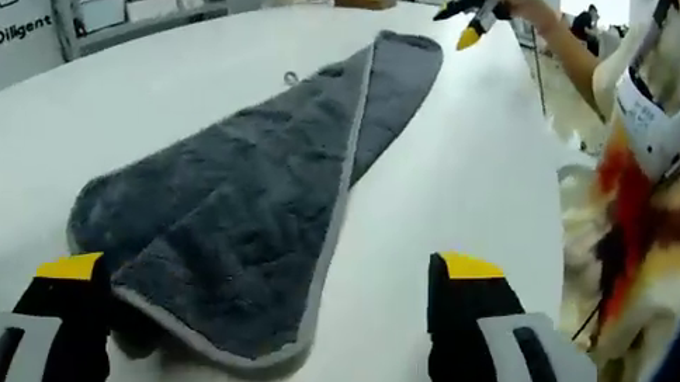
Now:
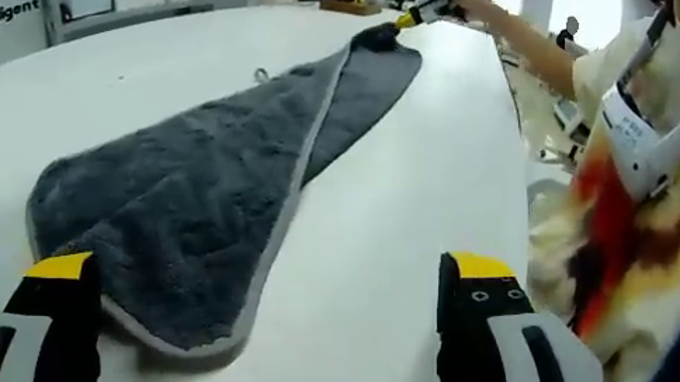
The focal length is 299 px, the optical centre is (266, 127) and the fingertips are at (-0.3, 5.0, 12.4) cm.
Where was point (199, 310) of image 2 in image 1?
[262, 320]
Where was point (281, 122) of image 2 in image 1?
[323, 126]
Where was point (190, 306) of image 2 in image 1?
[253, 317]
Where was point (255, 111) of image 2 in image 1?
[294, 116]
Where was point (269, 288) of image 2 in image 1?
[327, 293]
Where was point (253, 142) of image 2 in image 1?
[297, 148]
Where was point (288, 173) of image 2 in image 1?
[336, 177]
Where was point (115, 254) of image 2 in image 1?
[174, 271]
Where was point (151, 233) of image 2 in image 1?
[209, 248]
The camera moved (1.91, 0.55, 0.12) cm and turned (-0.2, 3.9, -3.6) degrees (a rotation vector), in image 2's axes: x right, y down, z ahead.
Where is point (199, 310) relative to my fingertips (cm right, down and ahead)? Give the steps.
In image 1: (262, 320)
Lens distortion: too large to triangulate
Depth ≈ 13.6 cm
Right of the camera ≈ -3.6 cm
Down from the camera ≈ 9.9 cm
From the fingertips = (right, down, depth) - fingertips = (-3.6, 9.9, 13.6) - (-0.3, 5.0, 12.4) = (-3.3, 4.9, 1.2) cm
Would the fingertips close on that exact spot? no
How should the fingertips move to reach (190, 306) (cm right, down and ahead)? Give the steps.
In image 1: (253, 317)
Lens distortion: too large to triangulate
Depth ≈ 13.6 cm
Right of the camera ≈ -4.1 cm
Down from the camera ≈ 9.7 cm
From the fingertips = (right, down, depth) - fingertips = (-4.1, 9.7, 13.6) - (-0.3, 5.0, 12.4) = (-3.8, 4.7, 1.2) cm
Would the fingertips close on that exact spot? no
